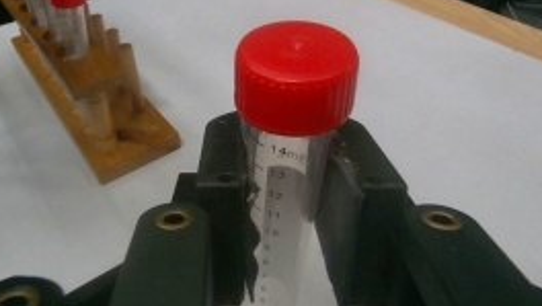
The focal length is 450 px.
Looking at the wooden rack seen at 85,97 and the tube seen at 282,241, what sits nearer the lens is the tube.
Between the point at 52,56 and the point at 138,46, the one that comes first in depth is the point at 52,56.
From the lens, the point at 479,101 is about 39 centimeters away.
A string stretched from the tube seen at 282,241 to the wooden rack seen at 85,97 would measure 21 centimeters.
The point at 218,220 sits 8 centimeters from the camera.
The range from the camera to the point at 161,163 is 33 centimeters.
